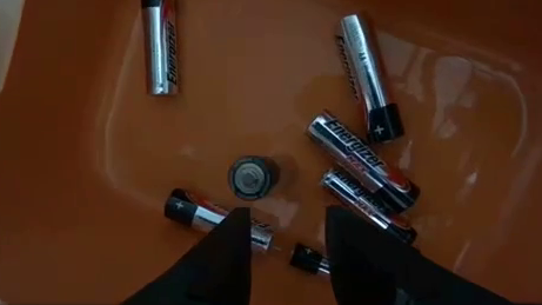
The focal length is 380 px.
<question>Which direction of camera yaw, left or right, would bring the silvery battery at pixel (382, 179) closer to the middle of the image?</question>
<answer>Right.</answer>
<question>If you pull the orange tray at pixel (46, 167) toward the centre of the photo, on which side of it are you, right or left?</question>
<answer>Right.</answer>
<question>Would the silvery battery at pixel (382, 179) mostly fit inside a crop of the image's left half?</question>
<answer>No.</answer>
